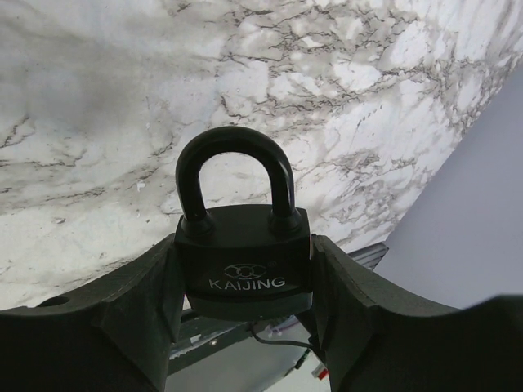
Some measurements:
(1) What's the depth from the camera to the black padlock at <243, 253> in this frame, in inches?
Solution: 4.7 in
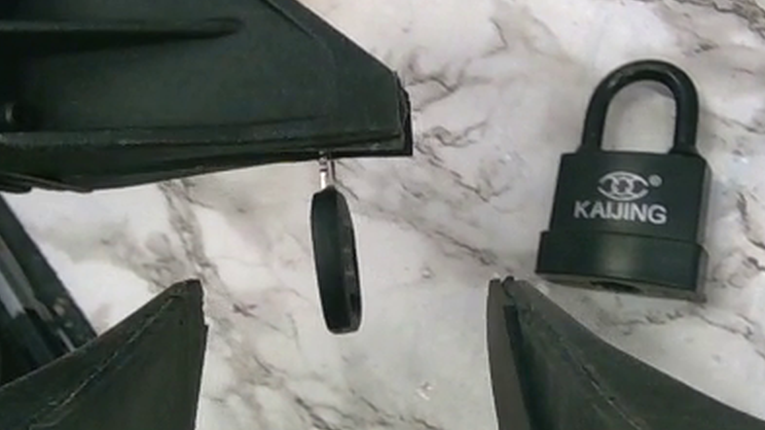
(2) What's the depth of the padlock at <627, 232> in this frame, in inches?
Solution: 10.3 in
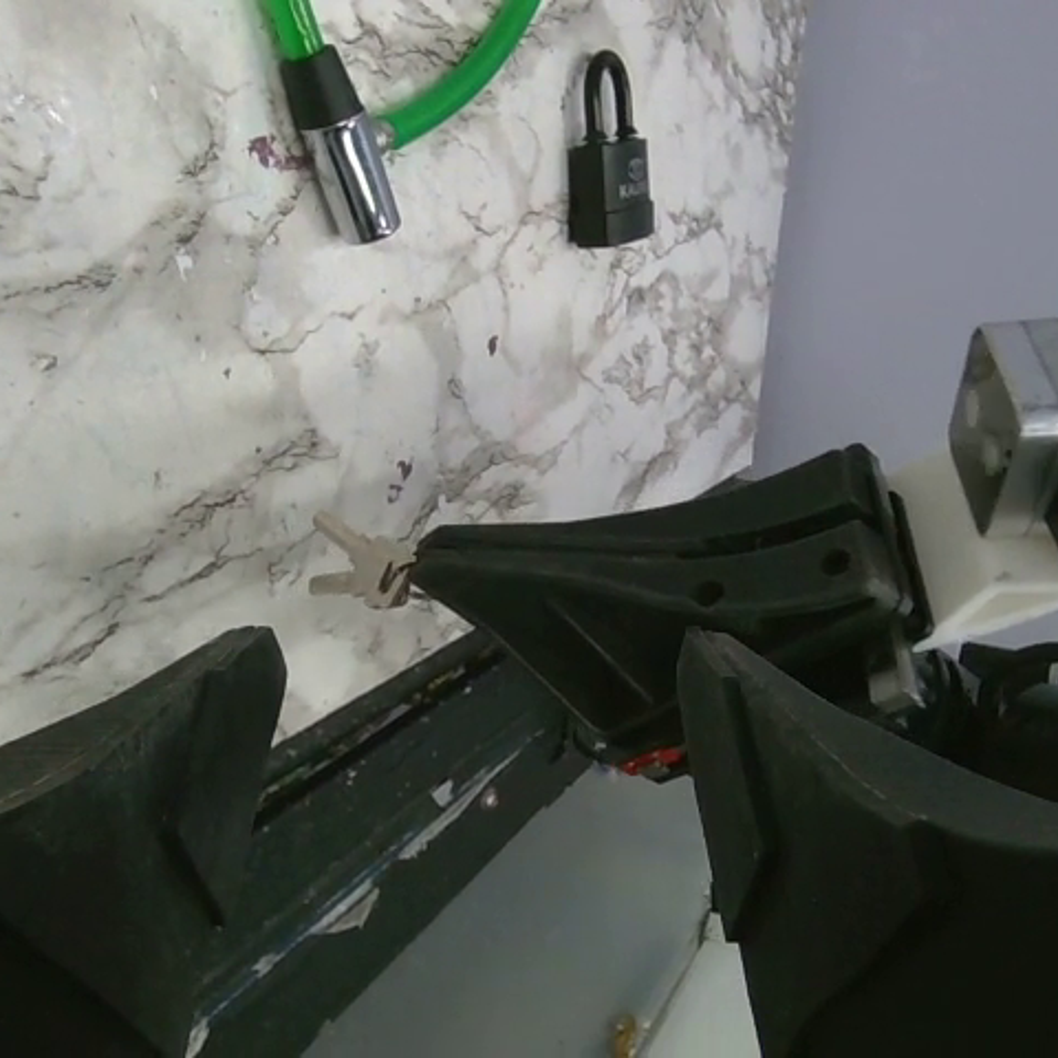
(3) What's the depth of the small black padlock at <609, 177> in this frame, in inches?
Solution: 16.4 in
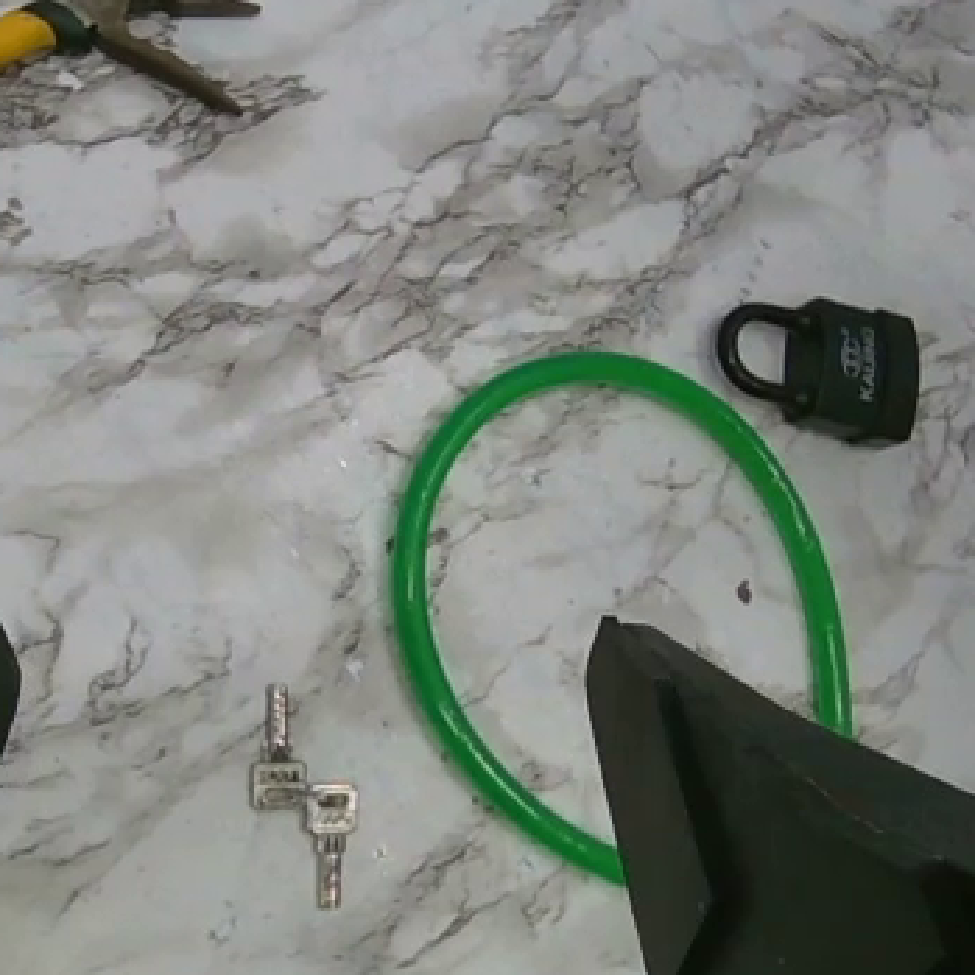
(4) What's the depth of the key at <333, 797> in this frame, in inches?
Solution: 14.5 in
